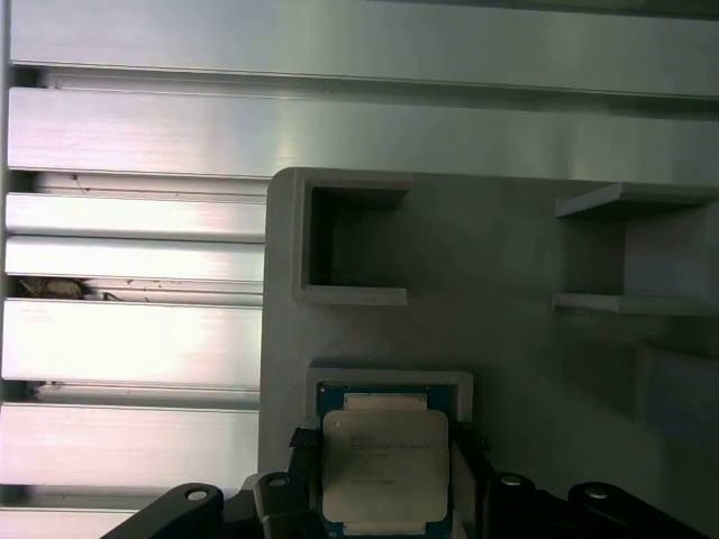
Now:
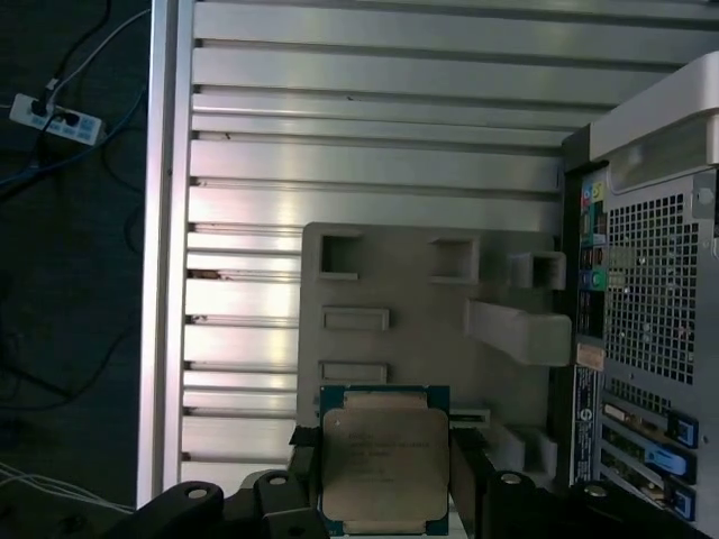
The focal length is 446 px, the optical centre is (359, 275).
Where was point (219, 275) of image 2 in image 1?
[88, 290]
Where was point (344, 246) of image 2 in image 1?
[363, 222]
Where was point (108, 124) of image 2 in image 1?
hidden
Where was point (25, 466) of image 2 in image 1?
out of view
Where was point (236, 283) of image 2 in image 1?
[124, 305]
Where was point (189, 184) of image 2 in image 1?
[11, 84]
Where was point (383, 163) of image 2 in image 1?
[449, 39]
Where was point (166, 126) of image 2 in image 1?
out of view
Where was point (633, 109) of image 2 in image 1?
out of view
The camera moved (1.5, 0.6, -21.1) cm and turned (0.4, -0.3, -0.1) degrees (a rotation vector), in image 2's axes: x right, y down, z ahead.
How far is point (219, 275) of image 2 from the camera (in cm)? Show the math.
In image 1: (88, 290)
Lens distortion: small
Corrected for the turn = (88, 290) rotated by (-0.4, 0.3, 0.1) degrees = (91, 293)
Parallax in x = 91 - 219 = -128 px
Pixels from centre = 91 - 359 = -268 px
Depth = (focal length * move right - pixels from centre * move ahead) / parallax = (446 * 1.5 - (-268) * (-21.1)) / (-128) = (669 - 5654.8) / (-128) = -4985.8 / (-128) = 39.0 cm
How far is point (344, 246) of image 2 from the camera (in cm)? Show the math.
In image 1: (363, 222)
Lens distortion: small
Corrected for the turn = (363, 222) rotated by (-0.4, 0.3, 0.1) degrees = (365, 225)
Parallax in x = 365 - 344 = 21 px
Pixels from centre = 365 - 359 = 6 px
Depth = (focal length * move right - pixels from centre * move ahead) / parallax = (446 * 1.5 - 6 * (-21.1)) / 21 = (669 - (-126.6)) / 21 = 795.6 / 21 = 37.9 cm
